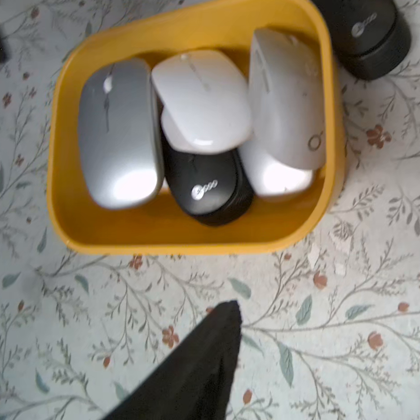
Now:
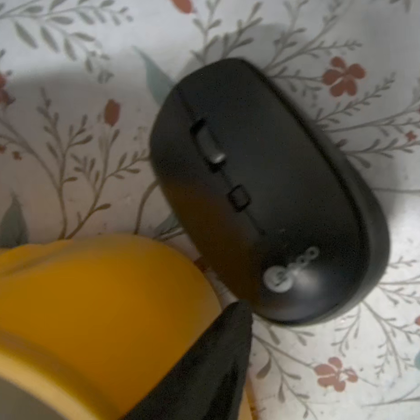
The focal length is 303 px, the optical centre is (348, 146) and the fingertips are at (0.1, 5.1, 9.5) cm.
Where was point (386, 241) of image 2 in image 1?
[410, 48]
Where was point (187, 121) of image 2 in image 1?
out of view
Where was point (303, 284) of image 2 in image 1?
[367, 33]
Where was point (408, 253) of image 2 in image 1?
out of view
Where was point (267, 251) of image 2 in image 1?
[355, 17]
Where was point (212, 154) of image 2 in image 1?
out of view
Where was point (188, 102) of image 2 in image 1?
out of view
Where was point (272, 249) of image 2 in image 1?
[357, 16]
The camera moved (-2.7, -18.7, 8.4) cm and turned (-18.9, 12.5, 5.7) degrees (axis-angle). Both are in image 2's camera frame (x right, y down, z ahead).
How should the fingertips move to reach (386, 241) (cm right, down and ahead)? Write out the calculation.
In image 1: (410, 48)
Lens distortion: small
Corrected for the turn = (410, 48) rotated by (18.9, -12.5, -5.7) degrees = (331, -81)
Parallax in y = -81 − 241 = -322 px
Pixels from centre = -81 − 146 = -227 px
Depth = (focal length × move down − pixels from centre × move ahead) ÷ parallax = (303 × (-18.7) − (-227) × 8.4) ÷ (-322) = (-5666.1 − (-1906.8)) ÷ (-322) = -3759.3 ÷ (-322) = 11.7 cm
Right of the camera ≈ 1.4 cm
Down from the camera ≈ 3.4 cm
Offset = (right, down, depth) − fingertips = (1.4, 3.4, 11.7) − (0.1, 5.1, 9.5) = (1.3, -1.7, 2.2) cm
Would closing now pinch that exact spot? no
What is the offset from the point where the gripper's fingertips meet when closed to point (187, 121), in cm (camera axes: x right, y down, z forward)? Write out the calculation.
In image 1: out of view, so can't triangulate
Estimated depth ≈ 10.4 cm
Right of the camera = (x − centre x) × depth ÷ focal length = (187 − 348) × 10.4 ÷ 303 = -5.5 cm
Down from the camera = (y − centre y) × depth ÷ focal length = (121 − 146) × 10.4 ÷ 303 = -0.9 cm
Offset = (right, down, depth) − fingertips = (-5.5, -0.9, 10.4) − (0.1, 5.1, 9.5) = (-5.6, -6.0, 0.9) cm
Would closing now pinch that exact spot? no
